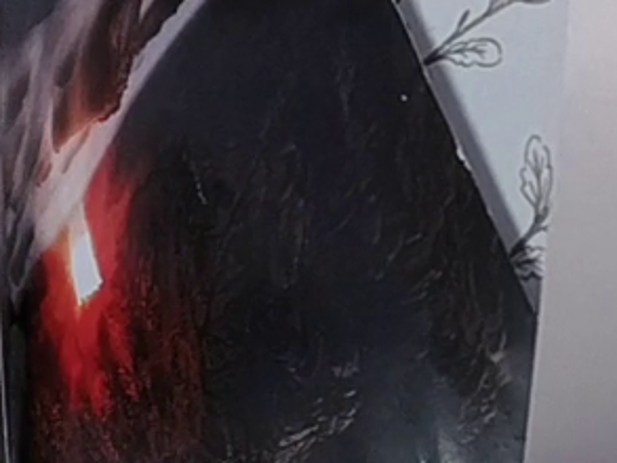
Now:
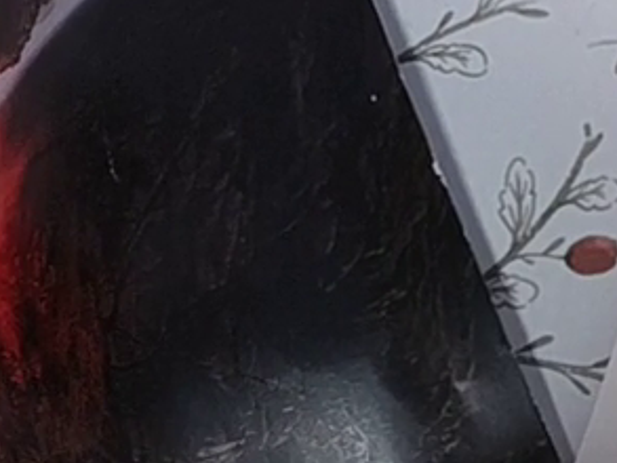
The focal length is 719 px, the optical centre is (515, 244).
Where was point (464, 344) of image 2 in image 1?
[495, 316]
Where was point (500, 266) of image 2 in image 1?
[525, 239]
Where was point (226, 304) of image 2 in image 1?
[297, 301]
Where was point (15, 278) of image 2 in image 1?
[126, 301]
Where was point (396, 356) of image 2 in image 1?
[440, 334]
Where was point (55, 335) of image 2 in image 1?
[160, 348]
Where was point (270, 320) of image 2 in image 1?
[333, 312]
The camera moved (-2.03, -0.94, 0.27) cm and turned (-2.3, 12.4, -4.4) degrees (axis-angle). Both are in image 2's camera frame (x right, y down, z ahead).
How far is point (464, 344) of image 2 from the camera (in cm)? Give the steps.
Same point in image 1: (495, 316)
Lens distortion: small
With the camera's turn undone = (495, 316) rotated by (2.3, -12.4, 4.4) degrees = (332, 281)
Disparity in x = 332 − 464 = -132 px
Pixels from centre = 332 − 515 = -183 px
Depth = (focal length × move right − pixels from centre × move ahead) ÷ disparity = (719 × (-2.03) − (-183) × 0.27) ÷ (-132) = (-1459.57 − (-49.41)) ÷ (-132) = -1410.16 ÷ (-132) = 10.7 cm
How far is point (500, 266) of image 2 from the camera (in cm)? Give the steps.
Same point in image 1: (525, 239)
Lens distortion: small
With the camera's turn undone = (525, 239) rotated by (2.3, -12.4, 4.4) degrees = (369, 204)
Disparity in x = 369 − 500 = -131 px
Pixels from centre = 369 − 515 = -146 px
Depth = (focal length × move right − pixels from centre × move ahead) ÷ disparity = (719 × (-2.03) − (-146) × 0.27) ÷ (-131) = (-1459.57 − (-39.42)) ÷ (-131) = -1420.15 ÷ (-131) = 10.8 cm
